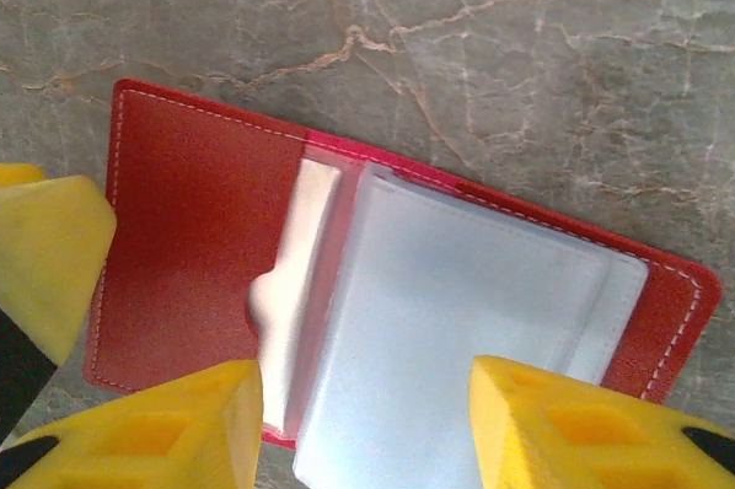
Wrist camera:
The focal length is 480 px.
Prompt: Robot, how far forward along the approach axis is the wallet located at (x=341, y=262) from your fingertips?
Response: 3.8 cm.

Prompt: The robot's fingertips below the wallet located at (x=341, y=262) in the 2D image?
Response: Yes.

